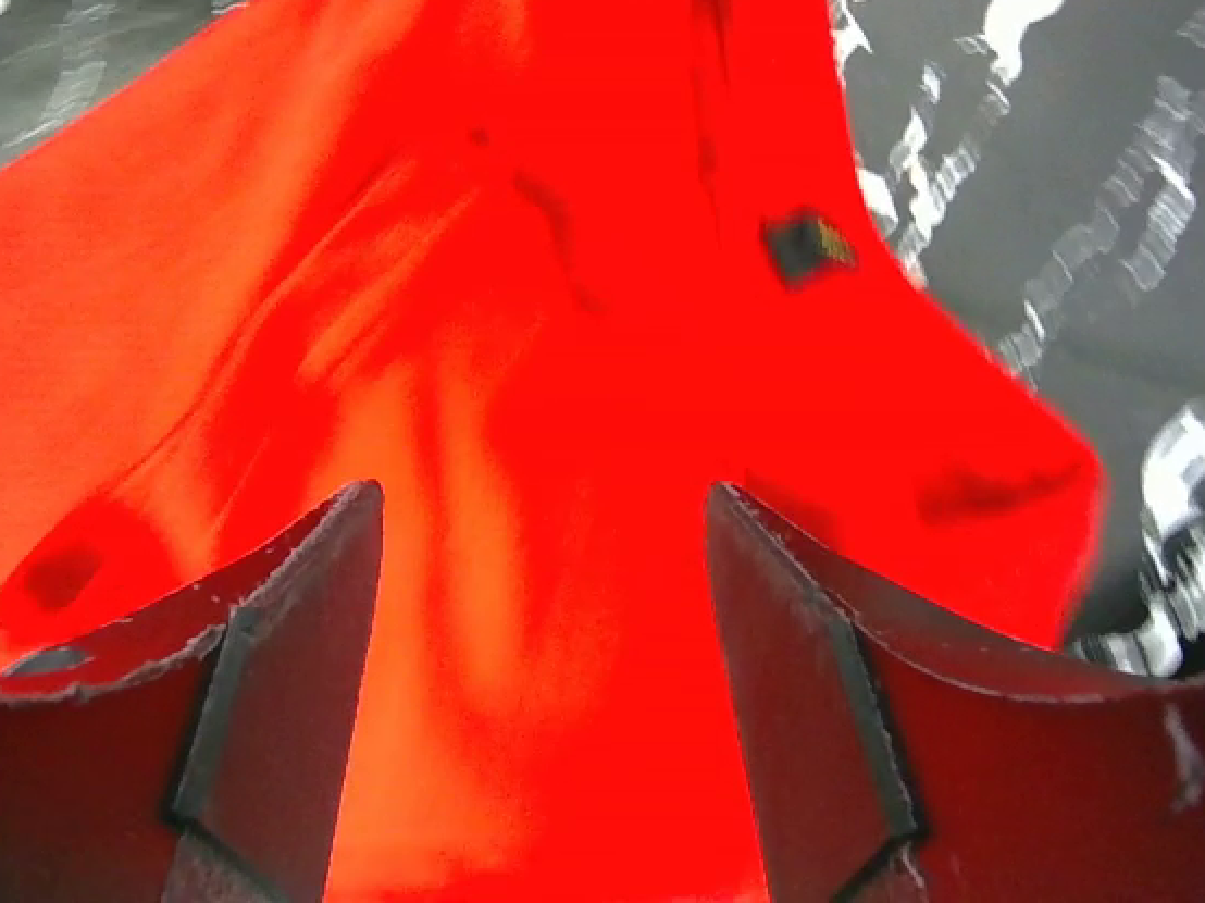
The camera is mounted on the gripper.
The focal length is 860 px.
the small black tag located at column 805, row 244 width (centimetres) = 1.6
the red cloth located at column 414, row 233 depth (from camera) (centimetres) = 19.0
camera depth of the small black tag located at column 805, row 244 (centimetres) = 19.4
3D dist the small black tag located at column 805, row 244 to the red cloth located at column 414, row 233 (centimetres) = 8.9
